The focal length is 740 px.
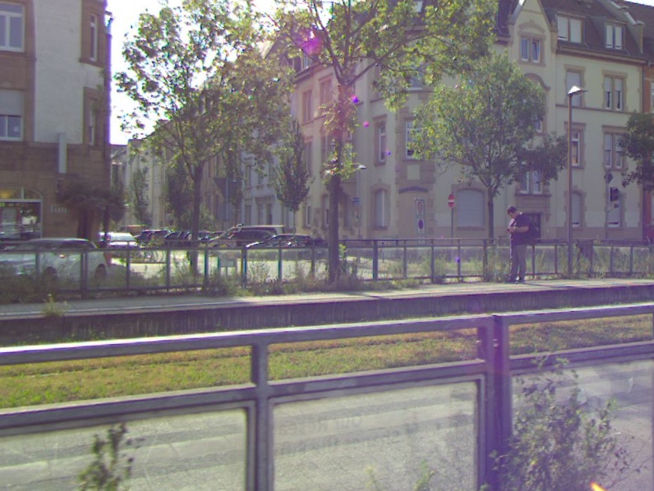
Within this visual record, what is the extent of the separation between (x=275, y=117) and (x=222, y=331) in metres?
17.2

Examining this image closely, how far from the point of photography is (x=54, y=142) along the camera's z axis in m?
30.9

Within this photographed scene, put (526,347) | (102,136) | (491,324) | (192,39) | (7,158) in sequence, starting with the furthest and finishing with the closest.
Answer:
(102,136), (7,158), (192,39), (491,324), (526,347)

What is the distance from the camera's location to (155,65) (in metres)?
23.2

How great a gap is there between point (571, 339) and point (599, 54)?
3899cm

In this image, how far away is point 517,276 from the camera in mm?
15867

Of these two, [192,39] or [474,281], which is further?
[192,39]

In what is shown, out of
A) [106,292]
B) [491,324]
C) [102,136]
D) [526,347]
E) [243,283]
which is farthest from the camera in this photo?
[102,136]

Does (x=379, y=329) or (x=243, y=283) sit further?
(x=243, y=283)

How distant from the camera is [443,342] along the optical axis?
375 inches

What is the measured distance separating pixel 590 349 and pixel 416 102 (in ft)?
103

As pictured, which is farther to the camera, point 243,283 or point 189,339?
point 243,283

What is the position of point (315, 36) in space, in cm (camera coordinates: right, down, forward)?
(-21, -412, 1511)

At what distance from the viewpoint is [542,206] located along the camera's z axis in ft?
138

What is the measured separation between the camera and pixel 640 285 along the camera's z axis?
14909mm

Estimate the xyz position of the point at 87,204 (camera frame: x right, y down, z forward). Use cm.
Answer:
(-1027, -175, 3370)

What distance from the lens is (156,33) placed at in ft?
78.5

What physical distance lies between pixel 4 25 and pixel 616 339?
2957 cm

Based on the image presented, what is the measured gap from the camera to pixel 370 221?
42477 mm

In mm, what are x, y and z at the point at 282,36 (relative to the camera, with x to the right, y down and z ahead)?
(-887, -4142, 15283)

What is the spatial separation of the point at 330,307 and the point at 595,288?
5800mm

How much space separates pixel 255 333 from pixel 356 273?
4875mm

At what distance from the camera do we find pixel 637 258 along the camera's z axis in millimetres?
18711
